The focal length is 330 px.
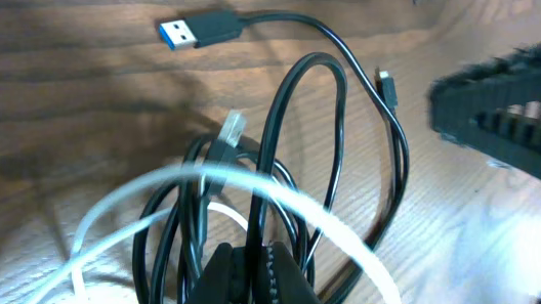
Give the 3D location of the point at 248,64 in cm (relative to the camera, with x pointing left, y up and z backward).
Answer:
(1.2, 4.7, -17.7)

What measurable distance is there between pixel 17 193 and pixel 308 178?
0.477ft

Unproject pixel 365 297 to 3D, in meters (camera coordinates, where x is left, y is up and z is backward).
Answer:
(-0.066, -0.101, -0.237)

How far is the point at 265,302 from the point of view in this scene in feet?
0.245

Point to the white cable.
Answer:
(229,176)

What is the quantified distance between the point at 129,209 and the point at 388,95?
20.1 centimetres

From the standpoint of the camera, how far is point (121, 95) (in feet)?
0.439

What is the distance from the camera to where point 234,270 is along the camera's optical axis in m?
0.080

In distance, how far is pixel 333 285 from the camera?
0.216 meters

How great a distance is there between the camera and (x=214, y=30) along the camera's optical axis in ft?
0.527

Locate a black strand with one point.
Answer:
(266, 146)

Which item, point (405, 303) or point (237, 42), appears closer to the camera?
point (237, 42)

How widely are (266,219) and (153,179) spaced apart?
69 mm

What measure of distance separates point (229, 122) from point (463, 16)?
333mm

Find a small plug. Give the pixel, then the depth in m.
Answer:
(387, 84), 0.256 m

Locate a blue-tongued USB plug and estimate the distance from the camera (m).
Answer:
(196,30), 0.154 m

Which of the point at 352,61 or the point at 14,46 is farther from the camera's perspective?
the point at 352,61

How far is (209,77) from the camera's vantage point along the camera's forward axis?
16.1 centimetres

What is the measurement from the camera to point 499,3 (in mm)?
445

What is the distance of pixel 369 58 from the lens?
9.82 inches

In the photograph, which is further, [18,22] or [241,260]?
[18,22]
